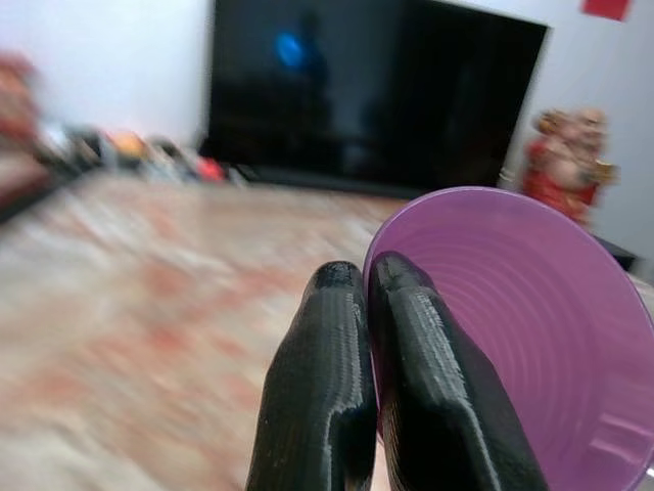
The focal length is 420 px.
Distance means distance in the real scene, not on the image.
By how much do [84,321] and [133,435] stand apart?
0.153 metres

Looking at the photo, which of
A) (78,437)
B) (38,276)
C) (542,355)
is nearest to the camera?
(542,355)

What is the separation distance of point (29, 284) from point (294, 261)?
29.6 cm

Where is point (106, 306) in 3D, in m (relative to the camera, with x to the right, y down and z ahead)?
(-0.217, 0.054, 0.394)

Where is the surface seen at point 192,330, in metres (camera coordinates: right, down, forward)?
(-0.127, 0.074, 0.376)

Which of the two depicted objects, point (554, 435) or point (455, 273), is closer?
point (554, 435)

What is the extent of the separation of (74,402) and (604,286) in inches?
12.29

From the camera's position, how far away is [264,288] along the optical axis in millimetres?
474

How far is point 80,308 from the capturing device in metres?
0.384

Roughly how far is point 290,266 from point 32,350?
293mm

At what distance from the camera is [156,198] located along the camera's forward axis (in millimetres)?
807

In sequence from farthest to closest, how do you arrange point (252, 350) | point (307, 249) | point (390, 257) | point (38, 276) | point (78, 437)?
1. point (307, 249)
2. point (38, 276)
3. point (252, 350)
4. point (78, 437)
5. point (390, 257)

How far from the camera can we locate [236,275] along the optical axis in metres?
0.496

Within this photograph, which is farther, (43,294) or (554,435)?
(43,294)

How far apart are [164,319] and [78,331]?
0.070 metres

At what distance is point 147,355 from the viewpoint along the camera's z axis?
0.334m

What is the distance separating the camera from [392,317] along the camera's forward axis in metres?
0.071

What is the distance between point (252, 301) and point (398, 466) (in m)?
0.390

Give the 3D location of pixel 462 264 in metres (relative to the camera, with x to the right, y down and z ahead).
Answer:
(0.042, 0.005, 0.134)

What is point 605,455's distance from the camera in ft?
0.328

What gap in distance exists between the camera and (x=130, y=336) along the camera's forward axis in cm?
35.6

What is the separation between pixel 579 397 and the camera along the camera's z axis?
4.40 inches

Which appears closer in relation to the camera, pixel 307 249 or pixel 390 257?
pixel 390 257
